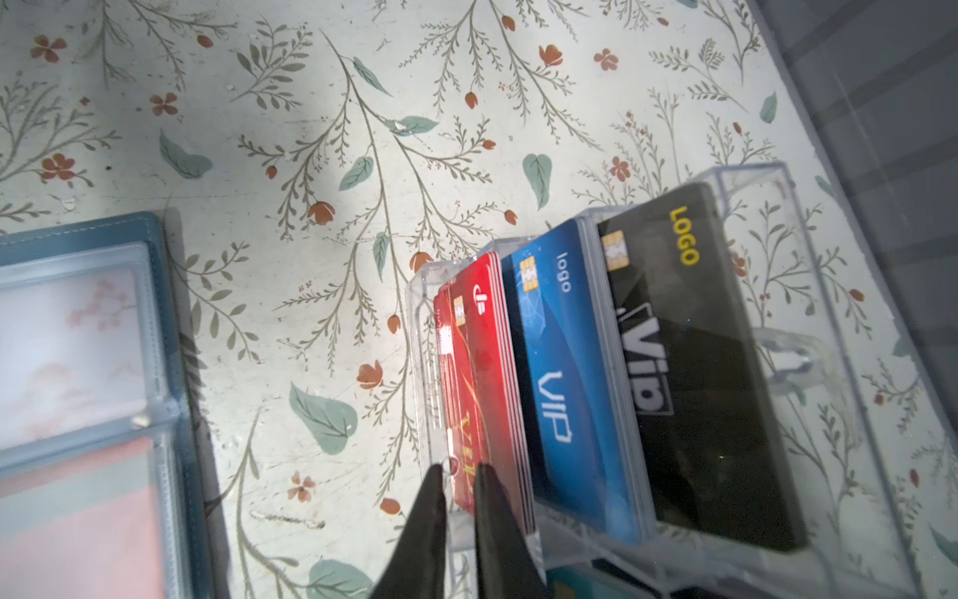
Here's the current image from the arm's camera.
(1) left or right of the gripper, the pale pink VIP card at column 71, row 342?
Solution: Left.
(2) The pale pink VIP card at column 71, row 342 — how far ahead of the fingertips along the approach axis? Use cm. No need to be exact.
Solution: 5 centimeters.
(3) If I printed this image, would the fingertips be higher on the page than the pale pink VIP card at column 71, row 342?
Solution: No.
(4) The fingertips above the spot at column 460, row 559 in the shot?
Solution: Yes.
